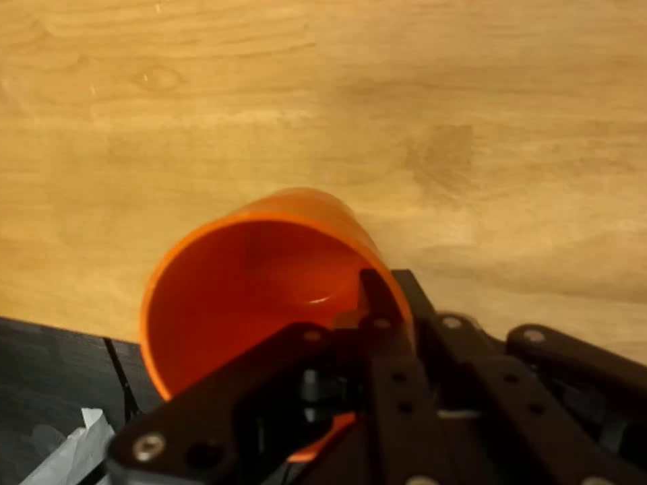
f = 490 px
[request] Work out whether the spot at pixel (126, 177) or the spot at pixel (25, 451) is the more distant one.
[reply] spot at pixel (25, 451)
[request] Let me check the distance from the spot at pixel (25, 451) to the spot at pixel (8, 60). Use mm. Just the number.
[reply] 2041
[request] In terms of distance from the camera, by what margin does the spot at pixel (323, 135) exceed the spot at pixel (557, 90)? Use mm. Just the number.
[reply] 40
[request] Which sits further from the lens, the spot at pixel (507, 48) or the spot at pixel (567, 374)?
[reply] spot at pixel (507, 48)
[request] depth from camera for the spot at pixel (8, 60)
Use mm. Just the number.
[reply] 293
[request] Judging from the image, how far is the spot at pixel (557, 90) from the spot at pixel (567, 374)? Use mm. Just the number.
[reply] 129
